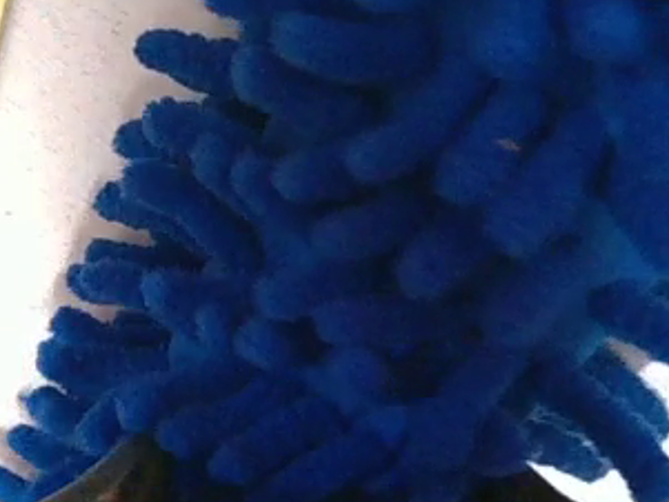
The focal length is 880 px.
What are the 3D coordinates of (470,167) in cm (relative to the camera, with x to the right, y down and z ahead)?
(1.6, -0.9, 10.3)

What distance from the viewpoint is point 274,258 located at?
0.12m

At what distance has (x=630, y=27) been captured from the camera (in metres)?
0.10

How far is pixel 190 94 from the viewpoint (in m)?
0.14

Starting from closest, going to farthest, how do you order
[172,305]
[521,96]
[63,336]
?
1. [521,96]
2. [172,305]
3. [63,336]

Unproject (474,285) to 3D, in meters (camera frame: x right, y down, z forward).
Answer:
(0.017, 0.004, 0.108)

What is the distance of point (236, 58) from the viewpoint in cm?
11.6

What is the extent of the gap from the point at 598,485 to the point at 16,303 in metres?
0.11

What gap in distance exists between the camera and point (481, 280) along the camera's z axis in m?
0.11

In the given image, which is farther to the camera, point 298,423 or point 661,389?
point 661,389

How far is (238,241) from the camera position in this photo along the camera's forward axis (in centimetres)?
12.2

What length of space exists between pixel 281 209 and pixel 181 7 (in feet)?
0.14

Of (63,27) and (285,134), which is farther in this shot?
(63,27)

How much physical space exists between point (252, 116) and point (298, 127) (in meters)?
0.01

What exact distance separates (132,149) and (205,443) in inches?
1.89

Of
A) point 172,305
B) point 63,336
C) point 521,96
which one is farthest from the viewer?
point 63,336

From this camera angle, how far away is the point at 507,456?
0.361ft

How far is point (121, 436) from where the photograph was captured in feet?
0.44

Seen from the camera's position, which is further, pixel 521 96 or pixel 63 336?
pixel 63 336

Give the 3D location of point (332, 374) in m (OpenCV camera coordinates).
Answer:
(0.000, 0.016, 0.113)

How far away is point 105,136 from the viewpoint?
0.15 meters

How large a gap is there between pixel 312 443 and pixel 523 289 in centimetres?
3.5
